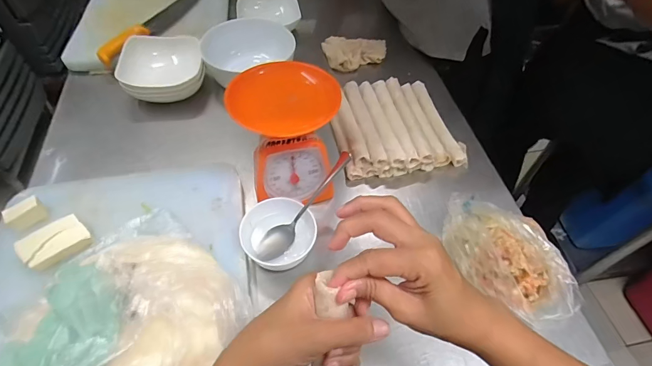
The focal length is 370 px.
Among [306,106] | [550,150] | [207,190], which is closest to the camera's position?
[306,106]

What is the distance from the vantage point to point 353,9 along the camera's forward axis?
52.93 inches

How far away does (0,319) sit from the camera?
1.396 ft

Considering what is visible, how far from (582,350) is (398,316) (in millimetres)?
385

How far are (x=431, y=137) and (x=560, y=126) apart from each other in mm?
583

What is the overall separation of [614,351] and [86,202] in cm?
172.0

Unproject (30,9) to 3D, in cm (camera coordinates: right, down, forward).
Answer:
(-130.6, -76.6, 163.0)

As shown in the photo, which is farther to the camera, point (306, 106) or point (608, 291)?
point (608, 291)

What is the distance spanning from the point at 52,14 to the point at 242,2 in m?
1.40

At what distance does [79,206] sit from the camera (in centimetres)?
54.7

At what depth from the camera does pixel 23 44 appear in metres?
1.53

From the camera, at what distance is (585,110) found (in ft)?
3.03

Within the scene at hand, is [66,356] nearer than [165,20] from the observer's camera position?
Yes

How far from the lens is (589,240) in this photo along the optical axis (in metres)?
1.29

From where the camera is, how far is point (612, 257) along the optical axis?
1.26 m

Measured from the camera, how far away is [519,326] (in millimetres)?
283

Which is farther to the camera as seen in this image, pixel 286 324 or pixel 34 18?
pixel 34 18

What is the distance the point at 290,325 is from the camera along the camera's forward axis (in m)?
0.26

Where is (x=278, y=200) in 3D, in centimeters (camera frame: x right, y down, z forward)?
(-7.0, 2.5, 54.4)

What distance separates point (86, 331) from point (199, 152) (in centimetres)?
32.4

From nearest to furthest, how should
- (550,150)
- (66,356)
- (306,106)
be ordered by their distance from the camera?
(66,356), (306,106), (550,150)

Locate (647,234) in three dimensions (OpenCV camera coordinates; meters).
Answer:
(0.987, 0.159, 1.133)

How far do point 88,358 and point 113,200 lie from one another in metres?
0.25
